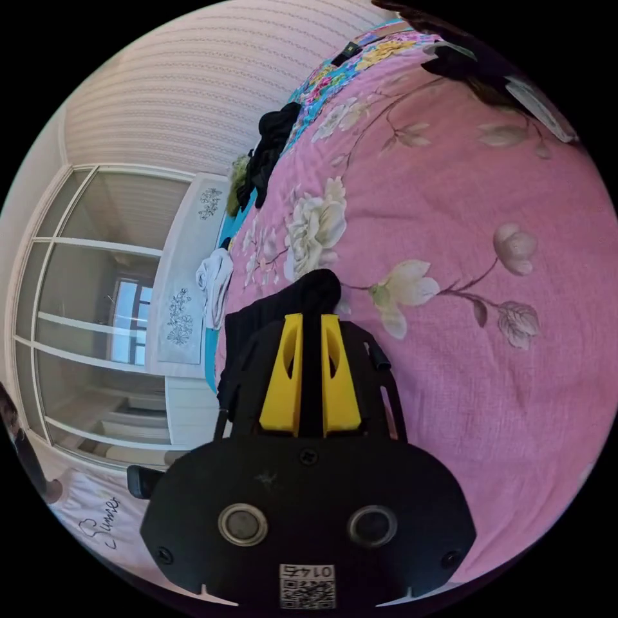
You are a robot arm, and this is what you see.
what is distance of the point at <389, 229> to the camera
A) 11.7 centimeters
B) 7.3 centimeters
A)
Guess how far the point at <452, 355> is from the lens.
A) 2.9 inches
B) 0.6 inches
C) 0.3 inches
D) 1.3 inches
A)
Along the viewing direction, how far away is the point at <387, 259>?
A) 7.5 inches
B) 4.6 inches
B)
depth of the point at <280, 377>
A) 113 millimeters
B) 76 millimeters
B)
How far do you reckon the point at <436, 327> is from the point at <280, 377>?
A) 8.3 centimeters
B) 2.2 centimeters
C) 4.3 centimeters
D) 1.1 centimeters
A)
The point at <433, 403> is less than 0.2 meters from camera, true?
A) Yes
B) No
A)
